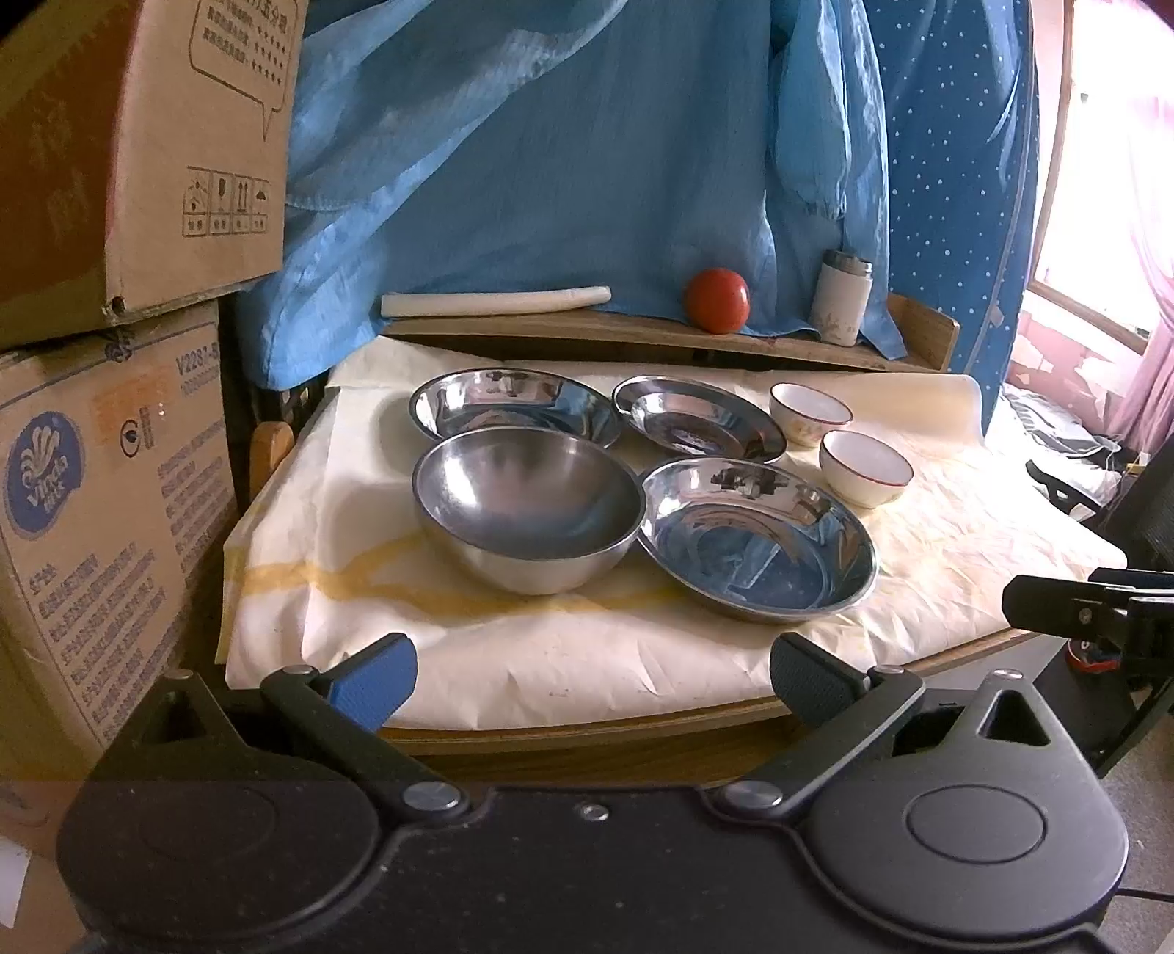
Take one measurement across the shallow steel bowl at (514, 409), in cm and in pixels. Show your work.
Physical size ≈ 16.4 cm
Edge pixels: (409, 401), (615, 410)
Size in pixels = √((615 − 409)² + (410 − 401)²) = 206 px
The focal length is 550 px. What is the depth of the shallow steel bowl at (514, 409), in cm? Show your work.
Distance from the camera = focal length × physical size ÷ size in pixels = 550 × 16.4 ÷ 206 = 43.8 cm
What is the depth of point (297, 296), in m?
0.304
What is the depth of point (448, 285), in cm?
48.4
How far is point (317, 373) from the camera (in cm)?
37.2
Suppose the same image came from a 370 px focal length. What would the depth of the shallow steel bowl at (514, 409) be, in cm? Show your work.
Distance from the camera = focal length × physical size ÷ size in pixels = 370 × 16.4 ÷ 206 = 29.5 cm
